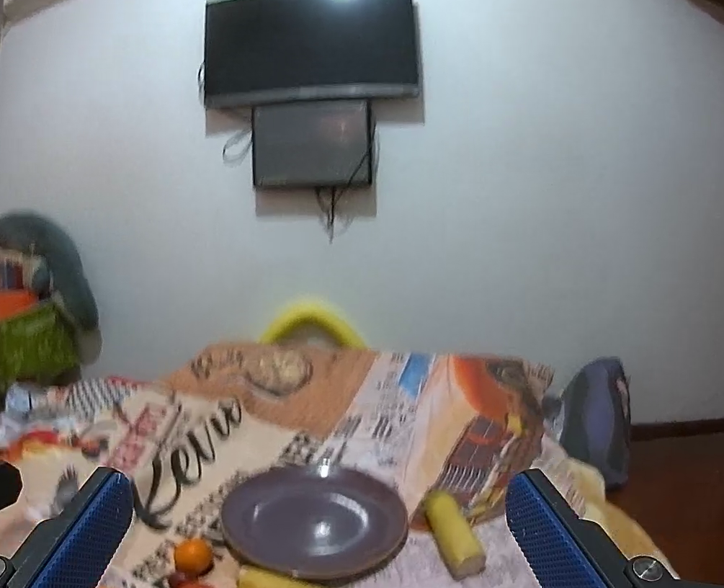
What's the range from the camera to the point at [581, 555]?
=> 0.076 m.
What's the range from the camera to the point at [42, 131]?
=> 1.454 m.
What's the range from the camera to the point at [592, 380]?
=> 1.397 m.
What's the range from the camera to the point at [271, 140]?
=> 1.384 m.
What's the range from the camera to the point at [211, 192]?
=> 1.497 m.
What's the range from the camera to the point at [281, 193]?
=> 1.491 m.
